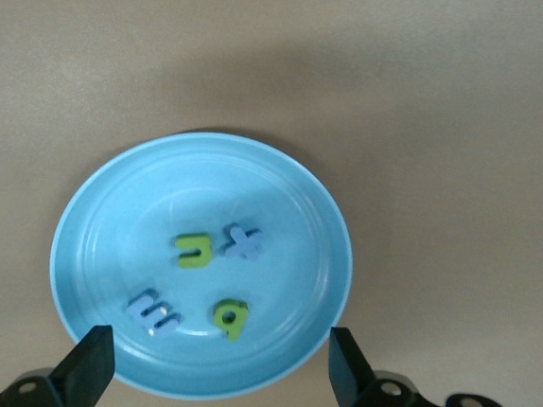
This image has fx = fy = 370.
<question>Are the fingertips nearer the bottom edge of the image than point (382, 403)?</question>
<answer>No.</answer>
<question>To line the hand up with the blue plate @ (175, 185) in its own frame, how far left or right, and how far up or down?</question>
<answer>Shift 0.036 m left and 0.071 m up.</answer>
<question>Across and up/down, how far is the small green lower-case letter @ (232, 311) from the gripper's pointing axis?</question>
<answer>Shift 0.001 m right and 0.026 m down.</answer>
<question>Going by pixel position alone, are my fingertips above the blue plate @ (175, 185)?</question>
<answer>No.</answer>
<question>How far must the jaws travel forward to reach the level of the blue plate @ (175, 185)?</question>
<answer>Looks like 0.087 m.</answer>
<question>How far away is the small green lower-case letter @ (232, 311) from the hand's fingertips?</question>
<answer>Estimated at 0.117 m.</answer>
